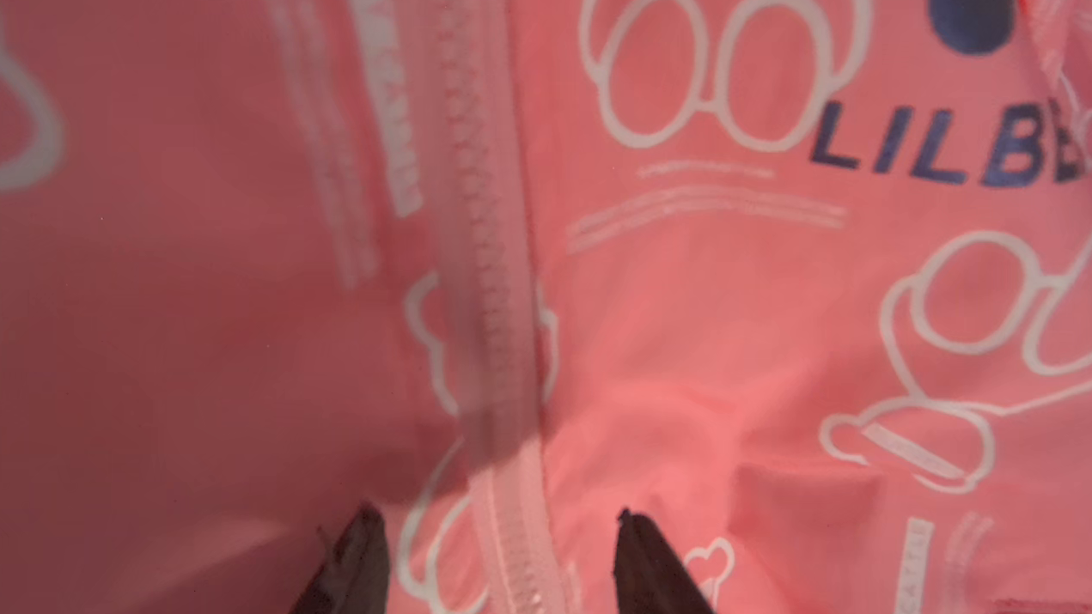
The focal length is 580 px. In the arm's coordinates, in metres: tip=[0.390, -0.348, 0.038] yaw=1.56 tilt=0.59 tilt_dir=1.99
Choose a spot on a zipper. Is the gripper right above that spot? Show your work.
Zipper: pixel (452, 53)
Spot straight below the gripper: (487, 508)
Offset right in the picture ≈ -0.007 m
Offset up in the picture ≈ 0.074 m
Picture right, in the arm's axes = (cos(yaw), sin(yaw)) = (cos(1.56), sin(1.56)) = (0.011, 1.000)
Picture up, in the arm's axes = (-sin(yaw), cos(yaw)) = (-1.000, 0.011)
Move = offset right · picture right + offset up · picture up = -0.007 · (0.011, 1.000) + 0.074 · (-1.000, 0.011) = (-0.074, -0.006) m
Target = tip + move = (0.390, -0.348) + (-0.074, -0.006) = (0.316, -0.354) m
Distance to move = √((-0.074)² + (-0.006)²) = 0.074 m
Lined up (within 0.02 m)? 0.074 ≥ 0.02, so no
